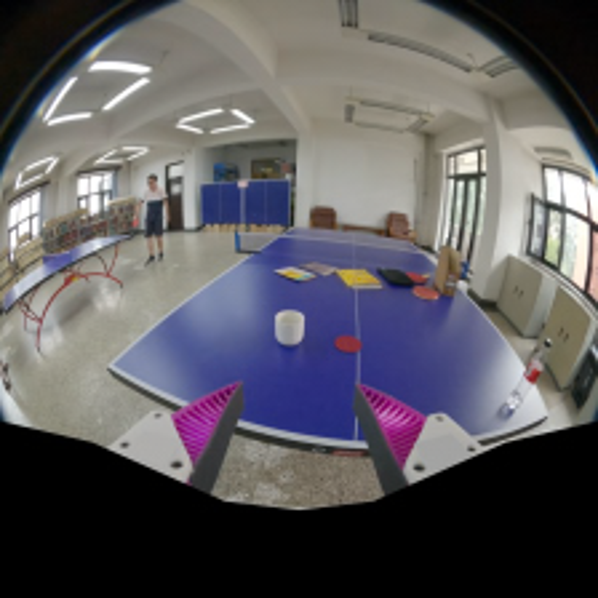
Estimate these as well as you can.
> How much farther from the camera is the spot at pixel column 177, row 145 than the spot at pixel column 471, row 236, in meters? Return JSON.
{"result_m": 1.36}
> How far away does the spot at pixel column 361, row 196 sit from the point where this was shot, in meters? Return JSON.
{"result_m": 6.13}
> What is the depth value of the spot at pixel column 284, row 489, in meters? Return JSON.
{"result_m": 0.87}
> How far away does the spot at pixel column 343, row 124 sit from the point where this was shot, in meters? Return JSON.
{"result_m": 5.22}
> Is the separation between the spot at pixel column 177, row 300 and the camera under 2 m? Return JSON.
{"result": false}
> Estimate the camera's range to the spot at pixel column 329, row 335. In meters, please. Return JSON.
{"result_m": 0.81}
